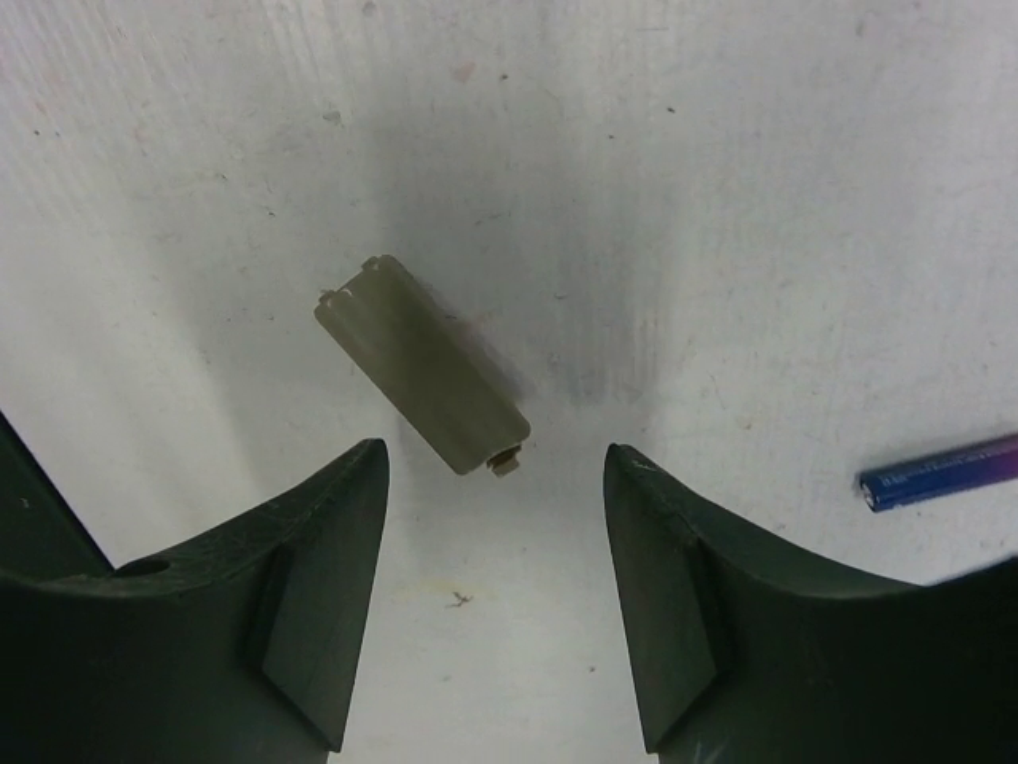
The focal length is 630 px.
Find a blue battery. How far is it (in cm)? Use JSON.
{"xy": [939, 471], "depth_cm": 16.5}
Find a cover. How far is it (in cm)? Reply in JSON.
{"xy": [423, 385], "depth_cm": 14.8}
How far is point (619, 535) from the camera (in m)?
0.129
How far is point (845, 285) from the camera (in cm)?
14.2
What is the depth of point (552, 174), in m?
0.129
